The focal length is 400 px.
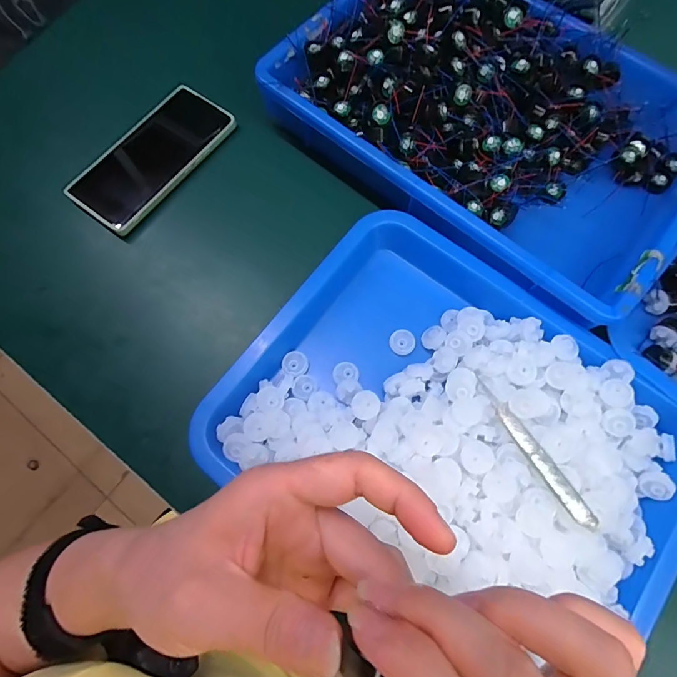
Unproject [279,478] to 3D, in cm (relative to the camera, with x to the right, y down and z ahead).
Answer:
(-2.3, 5.4, 15.2)

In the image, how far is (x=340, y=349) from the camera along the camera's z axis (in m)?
0.345

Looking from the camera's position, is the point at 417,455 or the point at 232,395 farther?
the point at 232,395

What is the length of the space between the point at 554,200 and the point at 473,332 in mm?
163

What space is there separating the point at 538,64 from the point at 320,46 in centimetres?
19.5

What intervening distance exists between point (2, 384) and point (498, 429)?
1.058 meters

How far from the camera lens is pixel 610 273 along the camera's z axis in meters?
0.343

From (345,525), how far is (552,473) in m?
0.165

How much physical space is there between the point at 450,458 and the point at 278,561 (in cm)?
14.5

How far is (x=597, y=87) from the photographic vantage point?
1.188 feet

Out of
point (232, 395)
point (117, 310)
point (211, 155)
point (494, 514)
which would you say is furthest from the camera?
point (211, 155)

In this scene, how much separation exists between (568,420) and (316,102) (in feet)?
1.121

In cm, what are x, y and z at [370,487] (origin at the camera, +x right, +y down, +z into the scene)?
(1.2, 5.6, 14.9)

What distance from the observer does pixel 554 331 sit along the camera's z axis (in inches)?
12.37

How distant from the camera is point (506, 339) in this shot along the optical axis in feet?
1.032

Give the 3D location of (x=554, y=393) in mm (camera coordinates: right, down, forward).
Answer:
(164, 41, 299)

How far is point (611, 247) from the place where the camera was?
35.3 centimetres

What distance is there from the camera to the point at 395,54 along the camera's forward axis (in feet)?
1.130

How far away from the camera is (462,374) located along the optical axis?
30.4 centimetres

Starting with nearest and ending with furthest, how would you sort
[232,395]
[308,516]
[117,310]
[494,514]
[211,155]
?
[308,516] < [494,514] < [232,395] < [117,310] < [211,155]

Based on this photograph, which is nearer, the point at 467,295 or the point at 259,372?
the point at 259,372

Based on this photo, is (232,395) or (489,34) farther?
(489,34)

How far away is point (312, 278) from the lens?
323 millimetres
